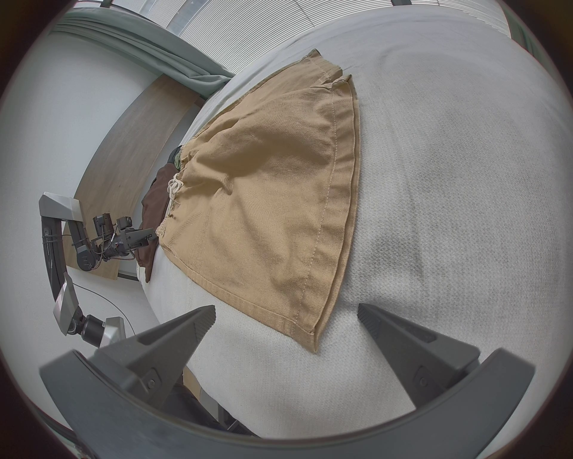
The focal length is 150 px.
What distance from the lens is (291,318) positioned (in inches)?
3.92

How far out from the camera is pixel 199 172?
22.7 cm

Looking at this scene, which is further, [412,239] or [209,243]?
[209,243]

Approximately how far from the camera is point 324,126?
123mm

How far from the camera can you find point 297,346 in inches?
3.57

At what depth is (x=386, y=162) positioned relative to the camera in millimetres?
91

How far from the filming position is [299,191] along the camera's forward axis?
131mm

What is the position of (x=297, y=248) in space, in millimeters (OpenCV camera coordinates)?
(9, 14, 114)

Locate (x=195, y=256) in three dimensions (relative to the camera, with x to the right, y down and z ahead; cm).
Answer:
(-13.5, 3.9, 20.9)

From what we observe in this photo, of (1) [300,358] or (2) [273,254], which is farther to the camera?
(2) [273,254]

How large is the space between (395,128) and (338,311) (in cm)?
13.8

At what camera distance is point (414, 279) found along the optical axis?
64 mm

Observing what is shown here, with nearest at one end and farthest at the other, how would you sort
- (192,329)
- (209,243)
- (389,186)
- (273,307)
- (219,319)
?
(192,329) → (389,186) → (273,307) → (219,319) → (209,243)

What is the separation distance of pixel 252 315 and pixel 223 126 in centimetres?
28.0

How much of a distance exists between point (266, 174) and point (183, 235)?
19.9 cm

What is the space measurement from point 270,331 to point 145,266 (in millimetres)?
623

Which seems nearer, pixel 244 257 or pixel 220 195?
pixel 244 257

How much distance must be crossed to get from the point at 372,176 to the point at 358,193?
0.016 m

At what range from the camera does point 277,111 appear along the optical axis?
142mm

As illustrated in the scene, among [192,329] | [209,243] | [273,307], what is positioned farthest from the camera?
[209,243]

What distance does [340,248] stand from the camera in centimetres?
9.3

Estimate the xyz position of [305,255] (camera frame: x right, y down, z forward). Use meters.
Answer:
(0.014, 0.018, 0.108)

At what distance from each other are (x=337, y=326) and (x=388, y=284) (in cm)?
3.8
